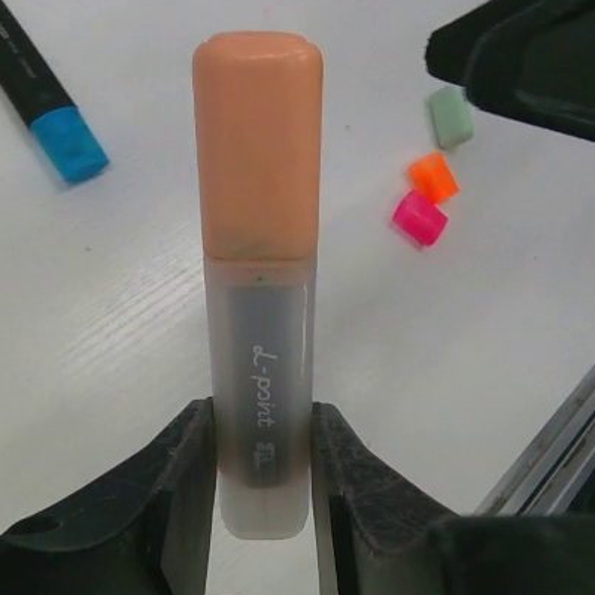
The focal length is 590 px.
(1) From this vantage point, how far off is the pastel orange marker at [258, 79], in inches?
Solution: 4.0in.
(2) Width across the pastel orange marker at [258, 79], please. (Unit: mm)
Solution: 22mm.
